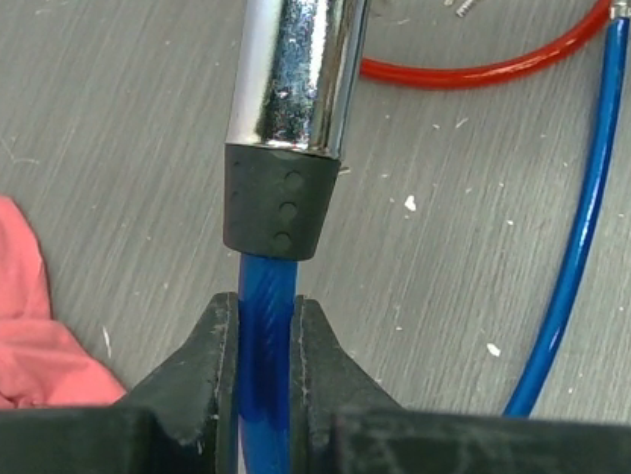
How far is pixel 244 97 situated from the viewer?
0.376 feet

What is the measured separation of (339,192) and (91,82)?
25.8 centimetres

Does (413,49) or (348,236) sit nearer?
(348,236)

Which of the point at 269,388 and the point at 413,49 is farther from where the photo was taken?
the point at 413,49

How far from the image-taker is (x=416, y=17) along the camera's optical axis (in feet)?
1.448

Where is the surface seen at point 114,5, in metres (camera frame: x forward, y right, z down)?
(0.534, -0.185, -0.213)

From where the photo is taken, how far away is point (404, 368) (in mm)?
369

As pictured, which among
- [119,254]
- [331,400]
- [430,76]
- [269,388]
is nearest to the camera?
[331,400]

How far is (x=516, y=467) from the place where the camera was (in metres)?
0.034

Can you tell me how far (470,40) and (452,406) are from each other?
0.248 metres

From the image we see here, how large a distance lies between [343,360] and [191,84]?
0.421 meters

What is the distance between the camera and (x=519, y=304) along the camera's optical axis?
14.27 inches

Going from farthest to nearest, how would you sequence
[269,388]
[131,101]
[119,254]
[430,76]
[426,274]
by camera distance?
1. [131,101]
2. [119,254]
3. [430,76]
4. [426,274]
5. [269,388]

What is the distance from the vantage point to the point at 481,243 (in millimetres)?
379

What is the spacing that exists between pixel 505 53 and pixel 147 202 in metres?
0.281

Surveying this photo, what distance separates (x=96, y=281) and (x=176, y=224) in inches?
3.10

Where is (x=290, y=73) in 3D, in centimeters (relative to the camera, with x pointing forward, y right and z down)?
(11.1, -0.5, -3.0)

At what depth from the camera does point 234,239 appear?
12.0 centimetres

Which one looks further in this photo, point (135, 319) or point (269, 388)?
point (135, 319)

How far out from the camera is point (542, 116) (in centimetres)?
39.4

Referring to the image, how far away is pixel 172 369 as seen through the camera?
93 millimetres

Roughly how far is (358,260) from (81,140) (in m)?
0.269

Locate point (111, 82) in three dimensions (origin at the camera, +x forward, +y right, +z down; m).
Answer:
(0.507, -0.178, -0.134)
